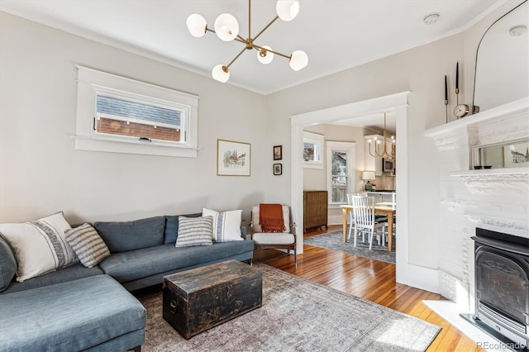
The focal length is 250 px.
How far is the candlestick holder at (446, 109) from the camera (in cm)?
284.2
